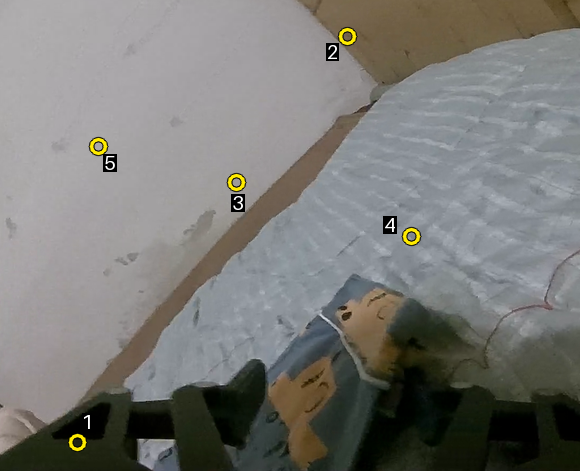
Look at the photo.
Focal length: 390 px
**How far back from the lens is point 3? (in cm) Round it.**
134 centimeters

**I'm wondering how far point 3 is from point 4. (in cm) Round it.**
114 centimeters

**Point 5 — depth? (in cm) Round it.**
126 centimeters

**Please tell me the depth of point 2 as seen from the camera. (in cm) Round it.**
114 centimeters

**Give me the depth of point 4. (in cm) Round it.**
23 centimeters

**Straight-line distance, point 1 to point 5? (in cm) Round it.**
140 centimeters

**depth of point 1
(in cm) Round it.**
6 centimeters

